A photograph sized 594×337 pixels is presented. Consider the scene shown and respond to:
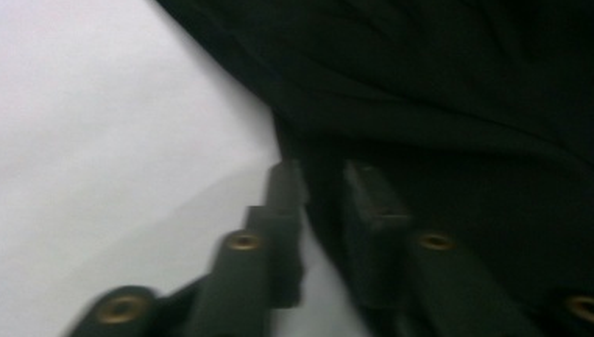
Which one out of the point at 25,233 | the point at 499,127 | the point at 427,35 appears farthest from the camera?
the point at 427,35

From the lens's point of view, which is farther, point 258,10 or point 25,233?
point 258,10

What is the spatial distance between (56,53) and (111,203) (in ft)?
0.213

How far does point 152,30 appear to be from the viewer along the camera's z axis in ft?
0.448

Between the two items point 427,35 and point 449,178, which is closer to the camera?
point 449,178

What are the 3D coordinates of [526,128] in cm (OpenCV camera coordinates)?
(8.6, -1.5, 12.9)

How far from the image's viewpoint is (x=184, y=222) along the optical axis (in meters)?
0.107

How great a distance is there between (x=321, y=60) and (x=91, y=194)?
0.090 metres

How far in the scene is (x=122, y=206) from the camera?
0.345ft

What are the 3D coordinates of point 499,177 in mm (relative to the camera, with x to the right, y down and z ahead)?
(67, 3, 113)

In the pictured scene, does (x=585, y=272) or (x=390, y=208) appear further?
(x=585, y=272)

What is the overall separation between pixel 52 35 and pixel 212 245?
10.3 cm

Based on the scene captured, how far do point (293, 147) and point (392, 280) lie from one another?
0.049m

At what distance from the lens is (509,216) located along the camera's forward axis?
0.346 ft

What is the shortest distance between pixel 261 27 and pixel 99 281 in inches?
3.88

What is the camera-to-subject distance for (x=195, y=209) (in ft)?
0.359

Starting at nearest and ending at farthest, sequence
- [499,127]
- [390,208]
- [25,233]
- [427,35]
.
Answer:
[390,208], [25,233], [499,127], [427,35]

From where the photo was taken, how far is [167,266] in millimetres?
100

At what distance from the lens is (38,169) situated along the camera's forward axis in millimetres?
105

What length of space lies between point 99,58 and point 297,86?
0.078 m

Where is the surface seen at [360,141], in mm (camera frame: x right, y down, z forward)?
(20, -9, 109)

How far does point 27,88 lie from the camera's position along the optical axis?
0.379 ft

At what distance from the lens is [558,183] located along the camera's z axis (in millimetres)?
116
